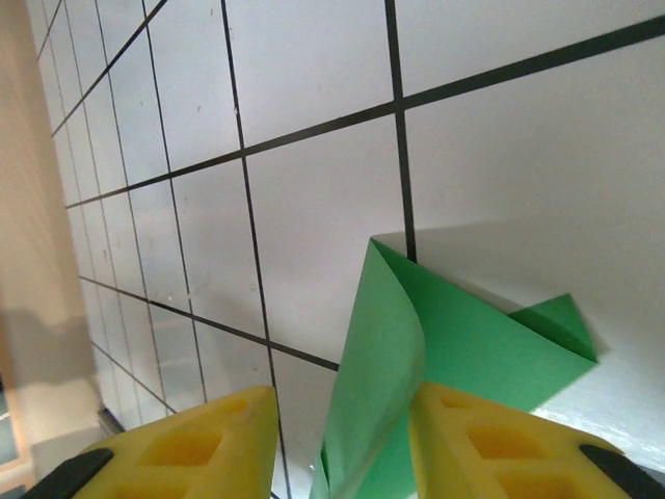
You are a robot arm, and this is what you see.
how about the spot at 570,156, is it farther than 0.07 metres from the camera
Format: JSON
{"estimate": true}
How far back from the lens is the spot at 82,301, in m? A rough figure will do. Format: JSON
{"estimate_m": 0.65}
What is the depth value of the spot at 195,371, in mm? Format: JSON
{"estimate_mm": 308}
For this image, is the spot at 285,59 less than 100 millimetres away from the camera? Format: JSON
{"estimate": false}
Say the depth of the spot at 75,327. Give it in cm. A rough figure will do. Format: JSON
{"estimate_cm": 65}
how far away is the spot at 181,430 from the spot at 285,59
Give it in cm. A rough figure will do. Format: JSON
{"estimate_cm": 15}
